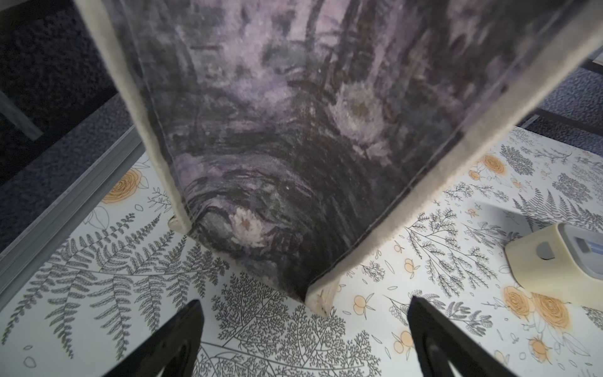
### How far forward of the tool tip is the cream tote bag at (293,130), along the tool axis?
6.7 centimetres

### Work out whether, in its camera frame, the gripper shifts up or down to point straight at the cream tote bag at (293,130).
up

